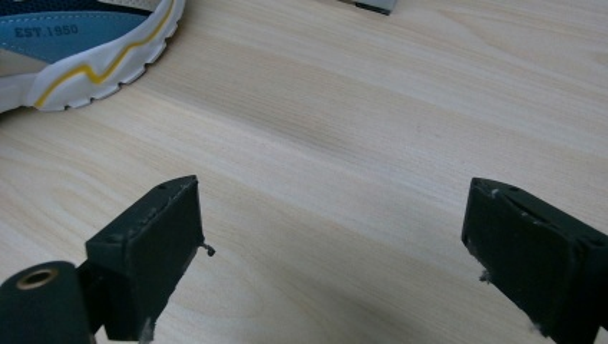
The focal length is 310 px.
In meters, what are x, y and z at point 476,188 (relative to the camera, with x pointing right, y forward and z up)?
(0.047, 0.084, -0.005)

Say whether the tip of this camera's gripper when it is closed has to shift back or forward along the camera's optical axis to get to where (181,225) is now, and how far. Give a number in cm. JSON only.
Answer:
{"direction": "back", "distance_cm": 3.1}

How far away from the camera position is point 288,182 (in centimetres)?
15.4

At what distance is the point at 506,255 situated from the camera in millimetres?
75

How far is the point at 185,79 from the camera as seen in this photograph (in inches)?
7.28

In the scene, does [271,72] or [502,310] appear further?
[271,72]

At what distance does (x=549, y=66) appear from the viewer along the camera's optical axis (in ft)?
0.562

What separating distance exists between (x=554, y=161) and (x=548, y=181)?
12 mm

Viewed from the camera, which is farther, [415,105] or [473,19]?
[473,19]

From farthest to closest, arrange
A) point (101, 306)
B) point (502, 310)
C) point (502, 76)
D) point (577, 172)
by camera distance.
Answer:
point (502, 76)
point (577, 172)
point (502, 310)
point (101, 306)

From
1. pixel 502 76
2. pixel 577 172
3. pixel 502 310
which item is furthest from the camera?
pixel 502 76

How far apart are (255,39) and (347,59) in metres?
0.059

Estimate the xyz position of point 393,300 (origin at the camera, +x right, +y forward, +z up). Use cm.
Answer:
(3.8, 13.0, -5.4)

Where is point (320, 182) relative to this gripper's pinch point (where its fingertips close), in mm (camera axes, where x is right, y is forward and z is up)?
(0, 41, 1)

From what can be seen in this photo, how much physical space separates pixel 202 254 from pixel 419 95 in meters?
0.138

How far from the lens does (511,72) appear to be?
6.75 inches

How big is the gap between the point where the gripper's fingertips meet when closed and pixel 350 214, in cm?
3.9

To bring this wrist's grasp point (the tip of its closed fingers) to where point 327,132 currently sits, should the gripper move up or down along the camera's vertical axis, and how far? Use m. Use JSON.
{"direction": "up", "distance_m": 0.027}

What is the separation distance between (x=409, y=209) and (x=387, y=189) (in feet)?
0.044

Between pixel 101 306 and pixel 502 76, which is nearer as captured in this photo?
pixel 101 306

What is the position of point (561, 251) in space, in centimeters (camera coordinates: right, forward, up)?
(5.0, 6.0, -1.6)

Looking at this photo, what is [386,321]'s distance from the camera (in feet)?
0.418

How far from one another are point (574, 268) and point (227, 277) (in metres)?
0.120

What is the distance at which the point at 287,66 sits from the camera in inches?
7.23

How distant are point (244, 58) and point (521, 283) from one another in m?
0.173

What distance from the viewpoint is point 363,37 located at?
0.188 m

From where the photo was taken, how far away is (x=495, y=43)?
180 millimetres
